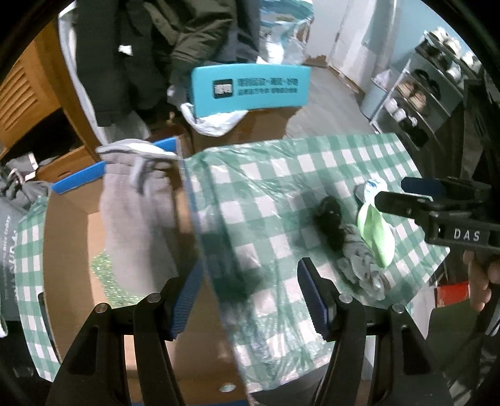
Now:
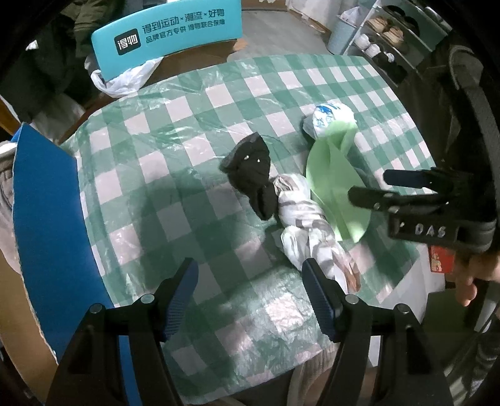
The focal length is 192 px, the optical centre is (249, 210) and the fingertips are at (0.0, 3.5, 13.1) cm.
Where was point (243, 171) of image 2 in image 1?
[326, 219]
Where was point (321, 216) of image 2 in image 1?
[369, 250]
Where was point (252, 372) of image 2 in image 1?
[318, 356]
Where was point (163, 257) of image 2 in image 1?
[273, 269]
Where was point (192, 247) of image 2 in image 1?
[291, 264]
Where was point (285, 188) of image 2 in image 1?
[349, 232]
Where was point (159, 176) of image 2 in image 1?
[270, 214]
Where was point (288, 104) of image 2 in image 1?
[347, 175]
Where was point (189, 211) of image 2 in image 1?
[290, 241]
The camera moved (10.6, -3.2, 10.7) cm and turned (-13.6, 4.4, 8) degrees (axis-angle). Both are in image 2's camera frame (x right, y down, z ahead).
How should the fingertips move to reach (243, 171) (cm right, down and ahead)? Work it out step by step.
Match in image 1: (326, 219)
Lens distortion: too large to triangulate
Depth by eye ≈ 18.3 cm
Right of the camera = (x - centre x) * depth / focal length = (243 - 249) * 18.3 / 192 = -0.6 cm
Down from the camera = (y - centre y) * depth / focal length = (171 - 210) * 18.3 / 192 = -3.7 cm
From the fingertips = (right, down, depth) - fingertips = (-0.6, -3.7, 18.3) - (0.0, 3.5, 13.1) = (-0.6, -7.2, 5.2) cm
Would closing now pinch that exact spot? no
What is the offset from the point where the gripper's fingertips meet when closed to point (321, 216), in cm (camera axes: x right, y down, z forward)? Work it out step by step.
Match in image 1: (369, 250)
Lens distortion: too large to triangulate
Depth by eye ≈ 17.1 cm
Right of the camera ≈ 6.8 cm
Down from the camera ≈ 0.6 cm
From the fingertips = (right, down, depth) - fingertips = (6.8, 0.6, 17.1) - (0.0, 3.5, 13.1) = (6.8, -2.9, 4.0) cm
Would closing now pinch that exact spot? no
